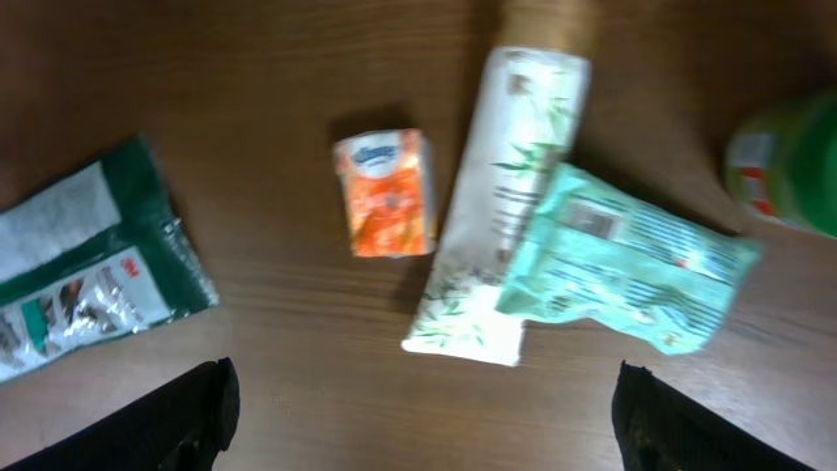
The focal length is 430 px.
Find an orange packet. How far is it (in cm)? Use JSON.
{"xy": [382, 157], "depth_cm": 24.9}
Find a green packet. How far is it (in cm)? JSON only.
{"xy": [617, 263], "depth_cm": 20.5}
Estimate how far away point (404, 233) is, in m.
0.255
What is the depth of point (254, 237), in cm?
31.0
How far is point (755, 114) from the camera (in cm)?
21.8
